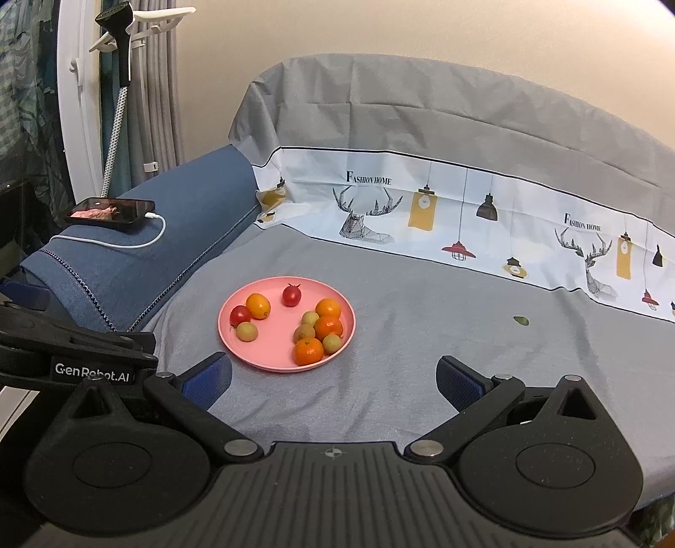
(1) Could you tell me how far apart the spot at (400, 395) and the spot at (460, 76) really are, in meters? Answer in JSON.
Solution: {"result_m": 0.746}
(2) How much distance separates the camera from the spot at (390, 398), in meters? Answer in JSON.
Solution: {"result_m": 0.371}
(3) Going by depth from the camera, is the spot at (359, 333) the nearer one relative to the spot at (451, 178)? Answer in JSON.
Solution: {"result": true}
(4) Which one is more in the foreground, the spot at (400, 395) or the spot at (345, 304)? Answer in JSON.
Solution: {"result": "spot at (400, 395)"}
(5) Looking at this photo, what's the depth of the spot at (460, 76), in meters? Answer in JSON.
Solution: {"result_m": 0.628}
(6) Estimate the distance between the camera and the spot at (252, 120). Answer in meters. Answer in JSON.
Solution: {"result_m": 0.748}
